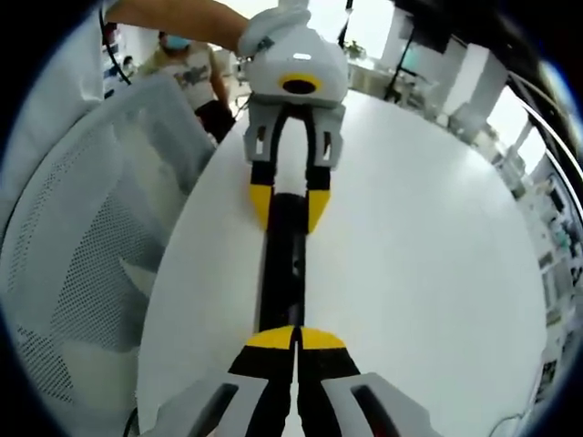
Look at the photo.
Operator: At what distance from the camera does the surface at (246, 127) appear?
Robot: Roughly 30.1 centimetres
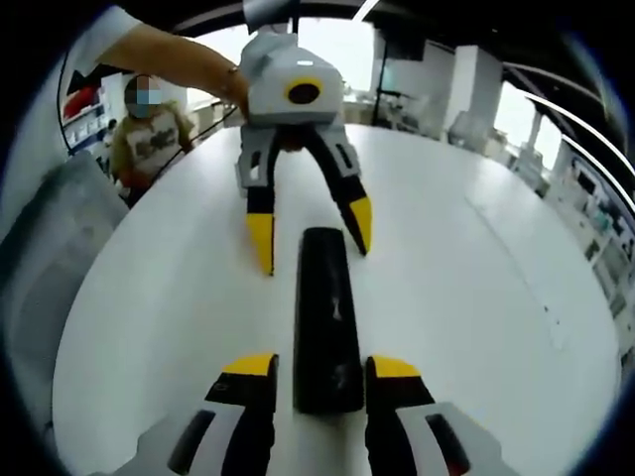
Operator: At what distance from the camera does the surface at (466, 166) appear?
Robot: Roughly 44.3 centimetres
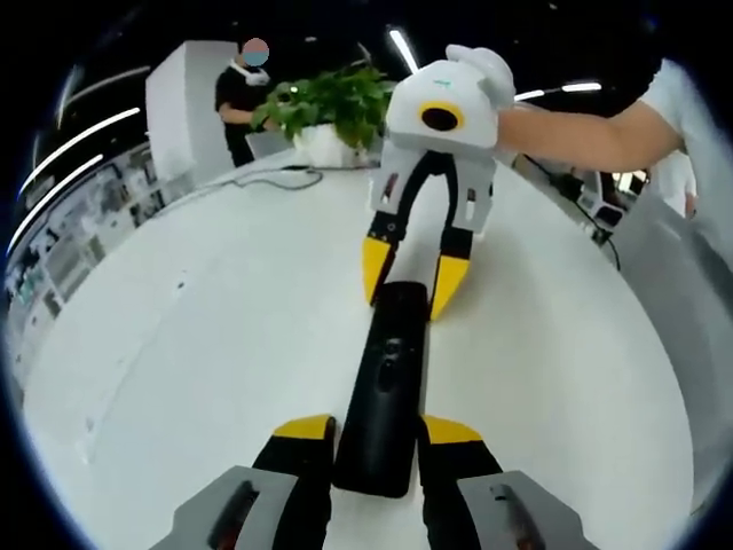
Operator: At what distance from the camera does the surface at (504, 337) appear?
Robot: Roughly 16.5 centimetres
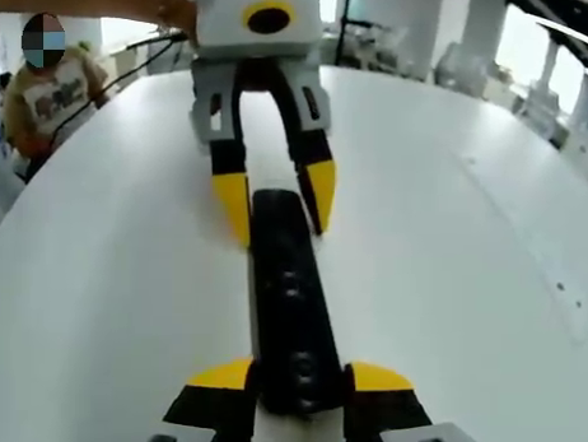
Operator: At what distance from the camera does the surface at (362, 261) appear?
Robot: Roughly 17.5 centimetres
